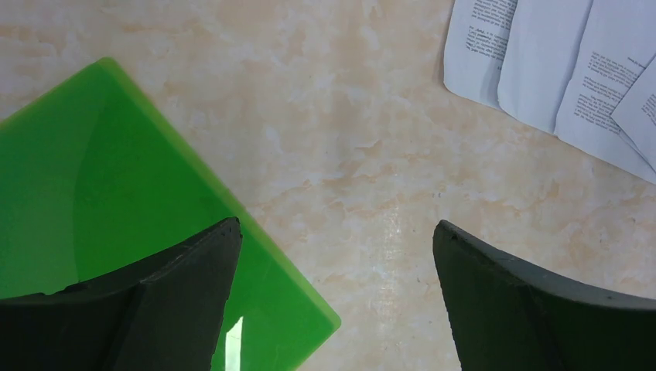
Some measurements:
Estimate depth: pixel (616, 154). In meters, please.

Approximately 0.380 m.

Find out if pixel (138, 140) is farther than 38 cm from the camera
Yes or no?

No.

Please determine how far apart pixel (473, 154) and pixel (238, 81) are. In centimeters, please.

roughly 24.4 cm

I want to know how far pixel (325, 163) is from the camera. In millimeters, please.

316 mm from the camera.

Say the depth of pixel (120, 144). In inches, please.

The depth is 11.1 in.

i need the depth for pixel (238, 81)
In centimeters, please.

29.9 cm, roughly.

